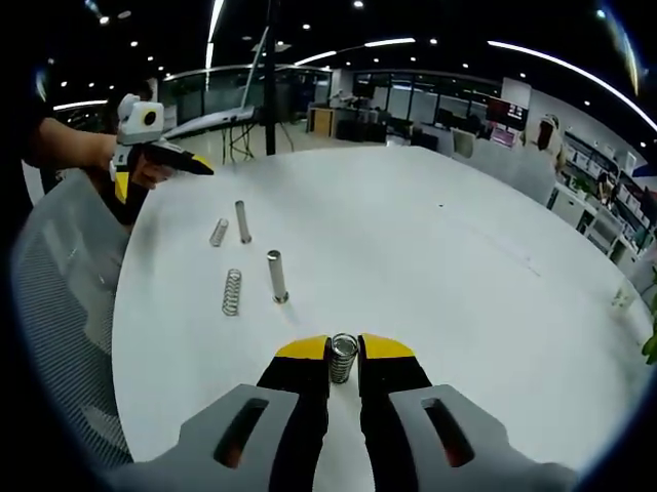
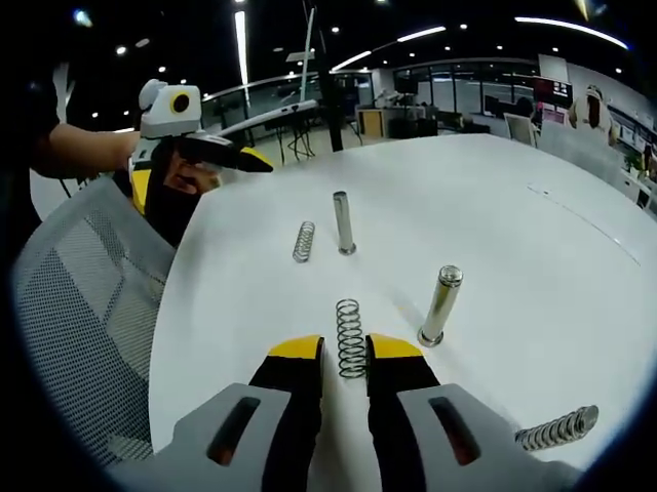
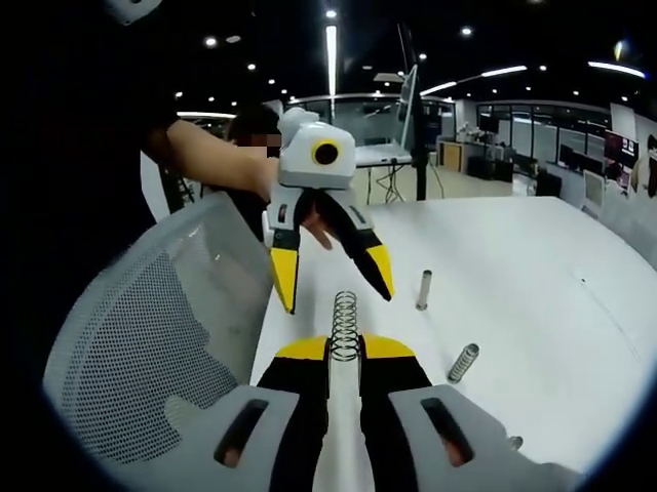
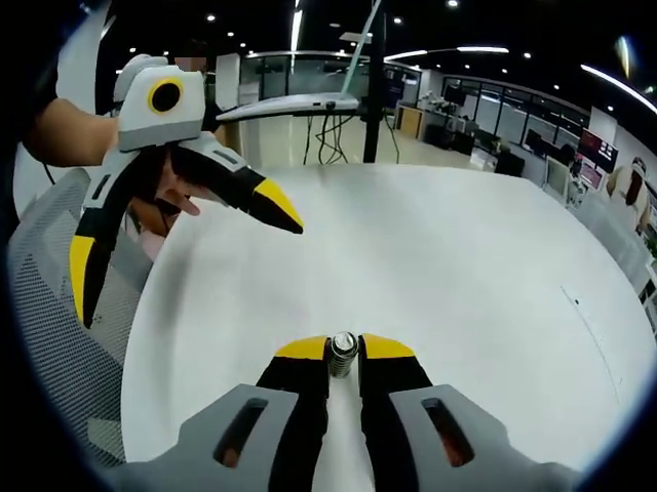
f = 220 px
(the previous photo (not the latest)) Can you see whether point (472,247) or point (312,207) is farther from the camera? point (472,247)
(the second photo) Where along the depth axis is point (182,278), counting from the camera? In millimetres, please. 206
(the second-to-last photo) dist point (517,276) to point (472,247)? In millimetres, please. 120
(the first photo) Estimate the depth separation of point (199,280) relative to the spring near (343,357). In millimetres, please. 110
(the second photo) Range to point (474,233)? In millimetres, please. 200
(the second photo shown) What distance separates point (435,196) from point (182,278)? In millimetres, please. 346
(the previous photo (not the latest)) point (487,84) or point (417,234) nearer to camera point (417,234)
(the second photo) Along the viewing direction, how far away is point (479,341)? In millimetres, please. 108
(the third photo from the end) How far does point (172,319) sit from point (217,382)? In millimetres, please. 93
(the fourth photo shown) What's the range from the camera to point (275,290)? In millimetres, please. 200
